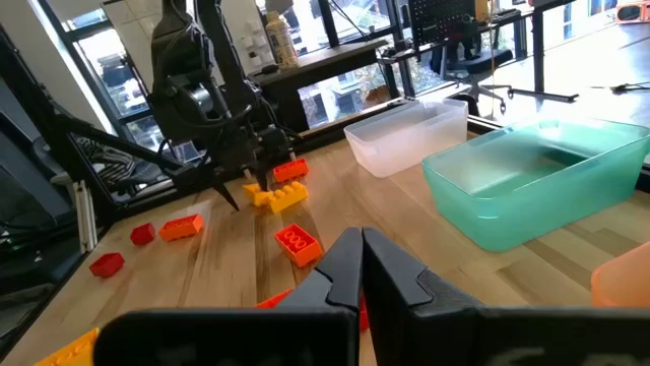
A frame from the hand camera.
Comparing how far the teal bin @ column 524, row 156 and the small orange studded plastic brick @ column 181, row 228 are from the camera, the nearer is the teal bin.
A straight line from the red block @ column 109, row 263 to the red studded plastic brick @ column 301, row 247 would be 32.5 cm long.
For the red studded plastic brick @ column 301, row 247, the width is 3.5 cm.
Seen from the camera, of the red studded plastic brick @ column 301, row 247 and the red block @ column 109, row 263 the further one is the red block.
